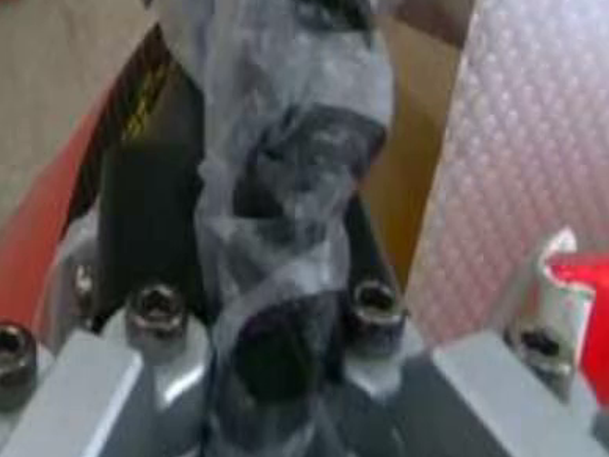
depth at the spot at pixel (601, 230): 15 centimeters
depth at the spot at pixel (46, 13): 57 centimeters
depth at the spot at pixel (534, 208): 14 centimeters
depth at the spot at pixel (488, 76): 13 centimeters
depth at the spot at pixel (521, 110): 13 centimeters
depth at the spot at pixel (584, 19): 13 centimeters
